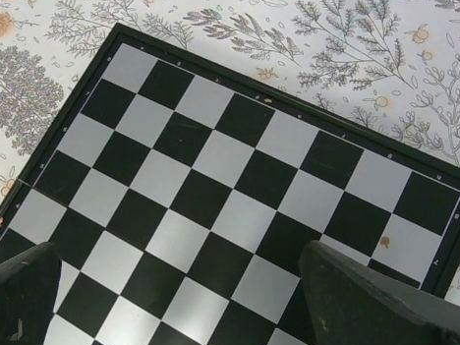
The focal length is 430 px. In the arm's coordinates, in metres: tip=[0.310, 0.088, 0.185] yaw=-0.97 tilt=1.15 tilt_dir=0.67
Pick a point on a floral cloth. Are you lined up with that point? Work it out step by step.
Floral cloth: pixel (433, 46)
Going straight down, the gripper lands at: (214, 282)
Error right in the picture ≈ 0.182 m
Error up in the picture ≈ 0.187 m
Picture right, in the arm's axes = (cos(yaw), sin(yaw)) = (cos(-0.97), sin(-0.97)) = (0.565, -0.825)
Picture up, in the arm's axes = (-sin(yaw), cos(yaw)) = (0.825, 0.565)
Move = error right × picture right + error up × picture up = 0.182 × (0.565, -0.825) + 0.187 × (0.825, 0.565) = (0.257, -0.044) m
Target = tip + move = (0.310, 0.088) + (0.257, -0.044) = (0.567, 0.044) m
Distance to move = √(0.257² + (-0.044)²) = 0.261 m
Lined up (within 0.02 m)? 0.261 ≥ 0.02, so no
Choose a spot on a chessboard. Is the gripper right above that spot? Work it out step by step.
Chessboard: pixel (194, 173)
Going straight down, the gripper lands at: (214, 282)
Error right in the picture ≈ -0.013 m
Error up in the picture ≈ 0.082 m
Picture right, in the arm's axes = (cos(yaw), sin(yaw)) = (cos(-0.97), sin(-0.97)) = (0.565, -0.825)
Picture up, in the arm's axes = (-sin(yaw), cos(yaw)) = (0.825, 0.565)
Move = error right × picture right + error up × picture up = -0.013 × (0.565, -0.825) + 0.082 × (0.825, 0.565) = (0.060, 0.057) m
Target = tip + move = (0.310, 0.088) + (0.060, 0.057) = (0.370, 0.145) m
Distance to move = √(0.060² + 0.057²) = 0.083 m
Lined up (within 0.02 m)? 0.083 ≥ 0.02, so no
